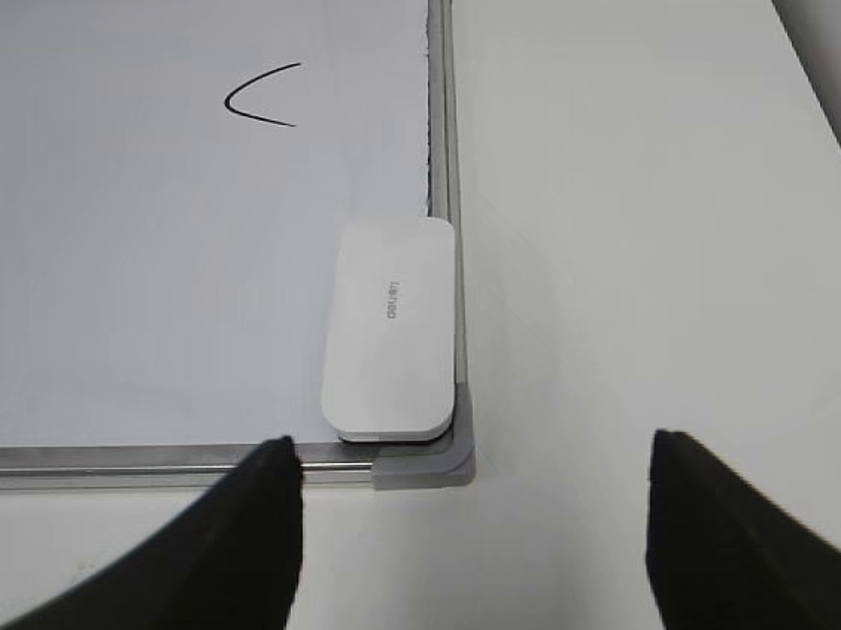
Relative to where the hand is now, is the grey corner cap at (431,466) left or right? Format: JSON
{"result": "left"}

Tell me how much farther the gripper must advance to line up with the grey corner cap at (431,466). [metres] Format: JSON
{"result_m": 0.170}

